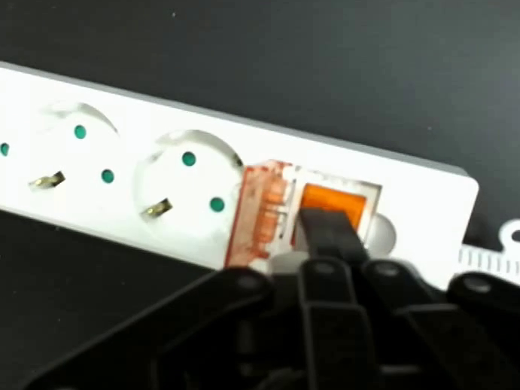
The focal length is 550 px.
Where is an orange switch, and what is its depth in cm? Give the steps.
Pixel: (345, 200)
Endpoints: (301, 195), (362, 214)
Apparent size = √((362 - 301)² + (214 - 195)²) = 64 px
True size ≈ 2.0 cm
Depth = focal length × true size / apparent size = 550 × 2.0 / 64 = 17.2 cm
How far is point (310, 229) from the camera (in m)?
0.153
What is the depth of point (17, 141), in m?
0.198
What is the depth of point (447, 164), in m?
0.201
